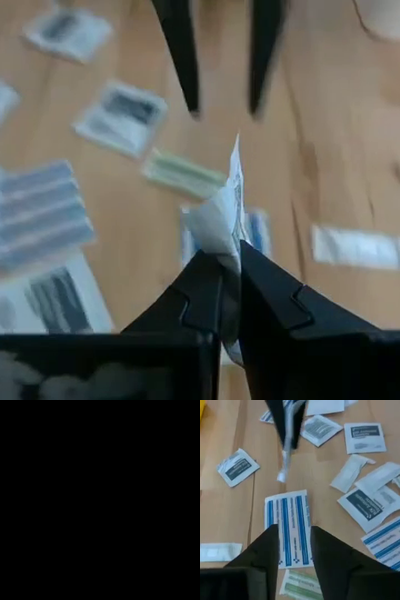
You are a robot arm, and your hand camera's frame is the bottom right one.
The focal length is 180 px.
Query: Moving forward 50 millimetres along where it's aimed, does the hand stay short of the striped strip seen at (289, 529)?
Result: yes
